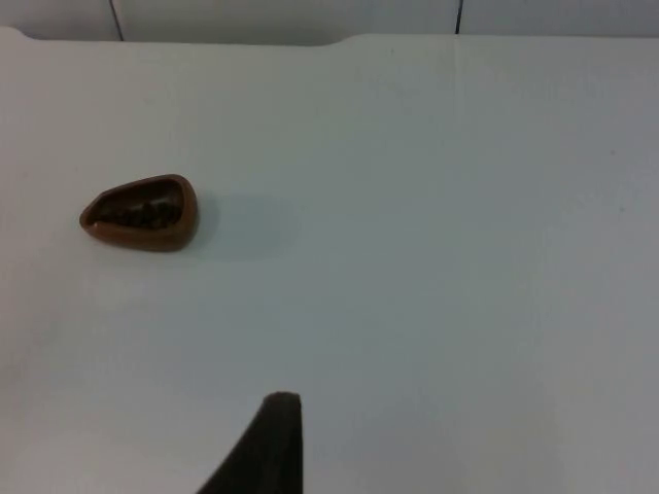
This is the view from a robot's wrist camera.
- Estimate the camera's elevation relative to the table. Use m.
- approx. 0.382 metres
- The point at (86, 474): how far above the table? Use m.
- approx. 0.000 metres
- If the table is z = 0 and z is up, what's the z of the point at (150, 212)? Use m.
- approx. 0.020 metres
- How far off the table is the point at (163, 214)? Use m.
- approx. 0.020 metres
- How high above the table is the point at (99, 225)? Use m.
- approx. 0.023 metres
